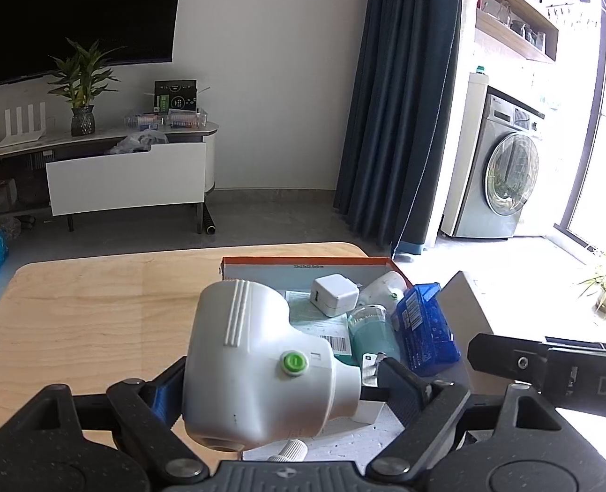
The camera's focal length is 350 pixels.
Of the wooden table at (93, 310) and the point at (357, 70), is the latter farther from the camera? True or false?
true
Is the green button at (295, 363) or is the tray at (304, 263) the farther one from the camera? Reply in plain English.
Of the green button at (295, 363) and the tray at (304, 263), the more remote from the camera is the tray.
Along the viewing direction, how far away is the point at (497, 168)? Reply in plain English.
The point at (497, 168) is at a depth of 5.5 ft.
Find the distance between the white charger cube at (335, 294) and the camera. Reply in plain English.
The scene depth at the white charger cube at (335, 294) is 1.0 ft.
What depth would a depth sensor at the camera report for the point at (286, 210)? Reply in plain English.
The z-distance from the camera to the point at (286, 210) is 5.8 ft.
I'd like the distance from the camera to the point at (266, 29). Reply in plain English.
The range from the camera to the point at (266, 29) is 4.6 ft.
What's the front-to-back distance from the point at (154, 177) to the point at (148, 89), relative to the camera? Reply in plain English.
The extra depth of the point at (148, 89) over the point at (154, 177) is 0.7 ft.
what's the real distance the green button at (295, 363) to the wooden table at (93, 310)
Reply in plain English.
distance from the green button at (295, 363) to the wooden table at (93, 310) is roughly 1.1 ft
